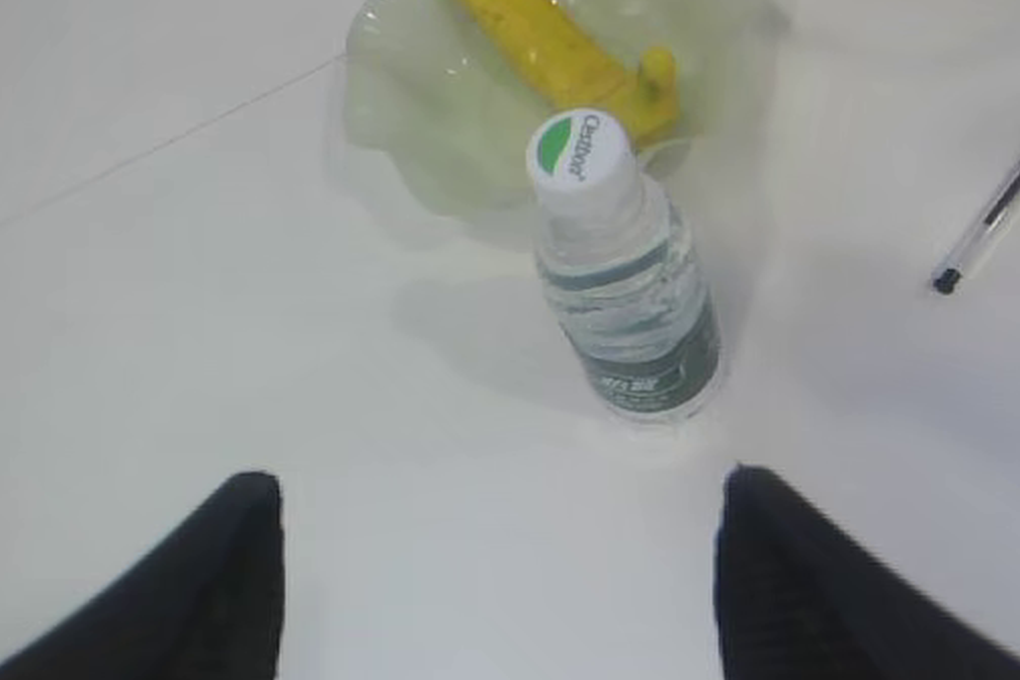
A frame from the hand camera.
Operator: narrower than 10 cm, the bottle at x=628, y=294? True or false?
Robot: True
Operator: Okay, the bottle at x=628, y=294 versus the banana: which one's closer to the camera?
Robot: bottle
Operator: How far is the bottle at x=628, y=294 away from the banana at x=539, y=39, in cm?
Robot: 21.6
